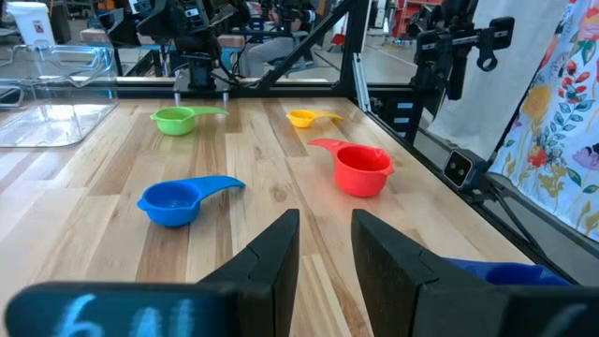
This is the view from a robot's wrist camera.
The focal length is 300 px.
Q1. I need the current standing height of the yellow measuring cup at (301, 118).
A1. Its top is 22 mm up.

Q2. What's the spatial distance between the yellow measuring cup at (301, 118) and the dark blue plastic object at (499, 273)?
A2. It's about 442 mm.

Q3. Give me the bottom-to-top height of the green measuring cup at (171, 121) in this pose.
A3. It stands 34 mm high.

